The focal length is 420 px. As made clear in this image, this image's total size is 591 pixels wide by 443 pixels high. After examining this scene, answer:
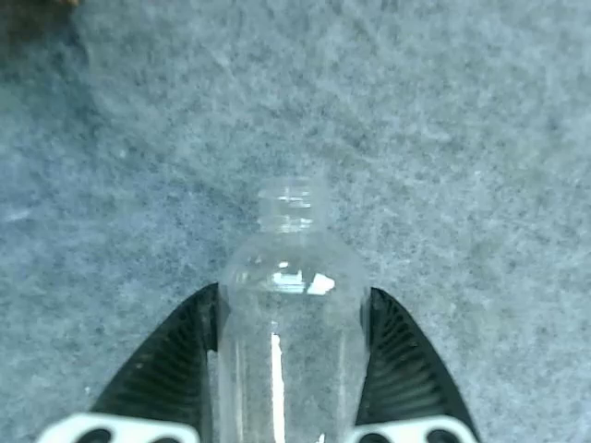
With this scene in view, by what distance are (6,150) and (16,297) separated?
5.1 cm

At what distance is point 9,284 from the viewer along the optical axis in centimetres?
14.7

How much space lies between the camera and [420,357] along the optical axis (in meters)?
0.096

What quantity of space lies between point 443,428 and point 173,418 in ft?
0.171

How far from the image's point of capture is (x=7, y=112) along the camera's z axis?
0.452ft

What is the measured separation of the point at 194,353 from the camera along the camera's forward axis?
0.099m

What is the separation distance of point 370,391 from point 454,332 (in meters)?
0.081

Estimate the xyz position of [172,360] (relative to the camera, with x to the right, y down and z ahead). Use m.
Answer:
(-0.030, 0.031, 0.094)

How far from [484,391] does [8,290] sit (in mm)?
179

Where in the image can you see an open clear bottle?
(292, 277)

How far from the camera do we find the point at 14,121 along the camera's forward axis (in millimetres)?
139

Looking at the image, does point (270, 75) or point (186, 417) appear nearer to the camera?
point (186, 417)

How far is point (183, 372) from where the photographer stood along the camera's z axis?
0.304ft

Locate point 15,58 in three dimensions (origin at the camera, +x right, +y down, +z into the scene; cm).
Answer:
(-9.5, -5.3, 13.5)

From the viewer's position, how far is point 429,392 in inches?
3.43

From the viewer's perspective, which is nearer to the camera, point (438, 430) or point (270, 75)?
point (438, 430)

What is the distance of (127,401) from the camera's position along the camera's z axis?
8.2cm
